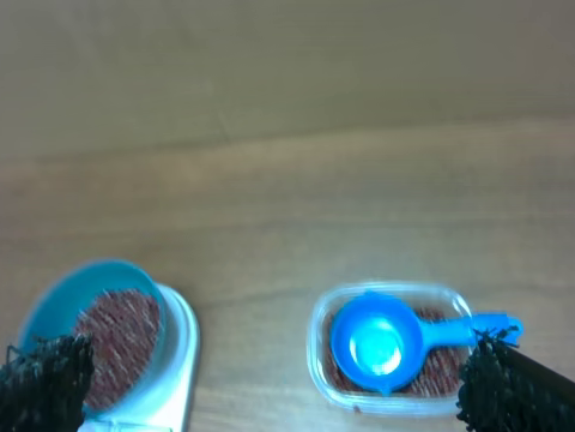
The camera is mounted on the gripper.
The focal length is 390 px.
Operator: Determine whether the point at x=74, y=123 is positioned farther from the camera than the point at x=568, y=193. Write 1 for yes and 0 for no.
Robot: 1
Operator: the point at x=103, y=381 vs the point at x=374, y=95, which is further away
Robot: The point at x=374, y=95
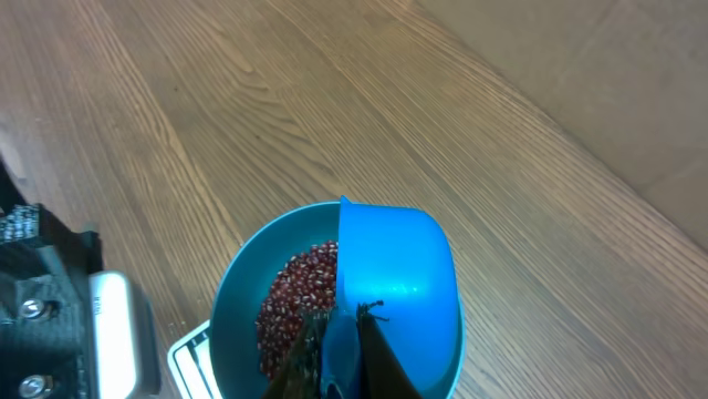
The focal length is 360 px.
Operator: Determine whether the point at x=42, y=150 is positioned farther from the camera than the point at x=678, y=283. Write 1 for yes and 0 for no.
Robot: 1
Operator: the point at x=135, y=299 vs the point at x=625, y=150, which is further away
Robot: The point at x=625, y=150
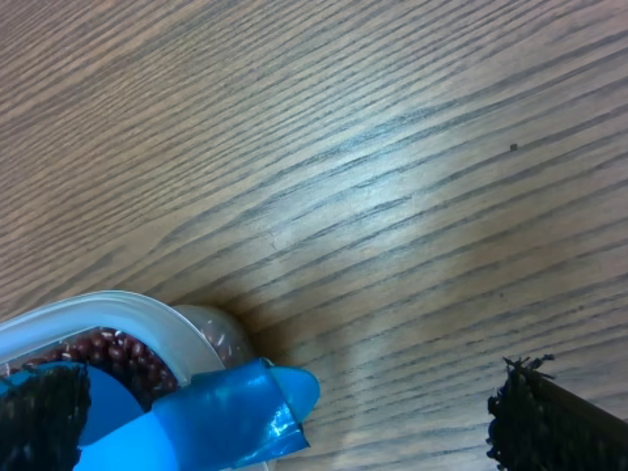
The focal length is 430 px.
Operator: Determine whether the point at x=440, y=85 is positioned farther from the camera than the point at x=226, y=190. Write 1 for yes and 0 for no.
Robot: 0
